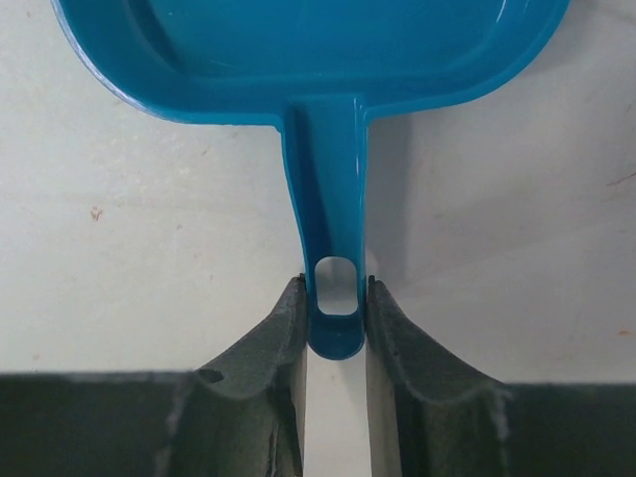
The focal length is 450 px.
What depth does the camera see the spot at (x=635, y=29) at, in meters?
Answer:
0.116 m.
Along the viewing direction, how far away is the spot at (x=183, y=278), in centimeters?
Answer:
15.4 cm.
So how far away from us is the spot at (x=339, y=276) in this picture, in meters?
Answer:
0.135 m.
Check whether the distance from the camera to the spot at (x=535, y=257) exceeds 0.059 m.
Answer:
Yep.
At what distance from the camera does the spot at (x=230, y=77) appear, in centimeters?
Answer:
11.9 cm.
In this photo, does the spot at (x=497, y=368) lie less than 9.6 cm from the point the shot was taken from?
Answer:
Nope.
